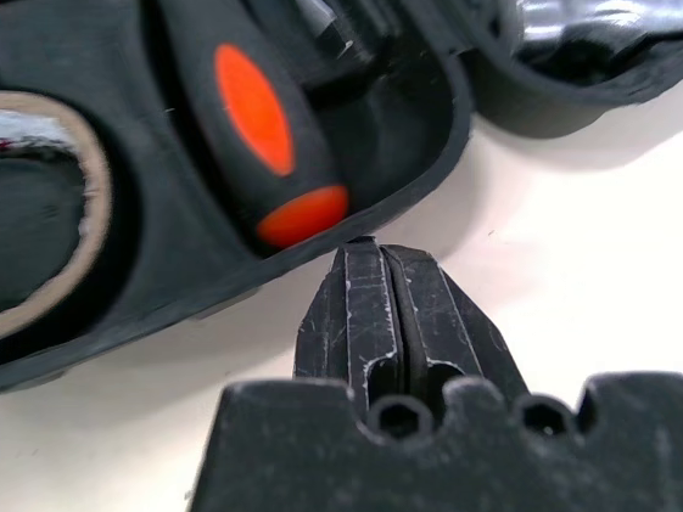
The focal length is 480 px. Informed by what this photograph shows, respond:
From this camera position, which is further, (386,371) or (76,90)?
(76,90)

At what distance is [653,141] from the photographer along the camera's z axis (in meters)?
0.137

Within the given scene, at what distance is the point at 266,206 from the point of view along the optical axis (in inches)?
4.21

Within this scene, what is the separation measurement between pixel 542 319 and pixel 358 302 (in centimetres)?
7.0

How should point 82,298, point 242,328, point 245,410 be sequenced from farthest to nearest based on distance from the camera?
point 242,328
point 82,298
point 245,410

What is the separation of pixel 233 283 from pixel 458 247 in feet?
0.202

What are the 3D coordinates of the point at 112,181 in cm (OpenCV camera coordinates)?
(-4.8, -1.6, 10.2)

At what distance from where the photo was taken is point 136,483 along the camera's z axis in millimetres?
110

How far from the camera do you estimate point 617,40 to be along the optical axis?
0.415 ft

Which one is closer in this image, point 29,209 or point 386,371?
point 386,371

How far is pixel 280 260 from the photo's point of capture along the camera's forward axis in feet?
0.317

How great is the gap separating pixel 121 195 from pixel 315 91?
0.178ft

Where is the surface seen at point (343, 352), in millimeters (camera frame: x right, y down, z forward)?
(0, 13, 66)

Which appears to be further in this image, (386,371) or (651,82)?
(651,82)

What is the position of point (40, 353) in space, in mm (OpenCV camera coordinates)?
(-53, 17, 86)

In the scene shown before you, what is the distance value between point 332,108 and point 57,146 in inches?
2.67

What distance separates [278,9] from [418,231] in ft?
0.225

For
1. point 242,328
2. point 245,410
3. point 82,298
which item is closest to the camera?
point 245,410

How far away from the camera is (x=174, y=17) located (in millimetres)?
118

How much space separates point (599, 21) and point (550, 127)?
0.031m

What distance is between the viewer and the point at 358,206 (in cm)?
12.2

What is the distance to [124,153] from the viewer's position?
109mm

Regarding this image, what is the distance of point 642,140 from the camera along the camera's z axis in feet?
0.448
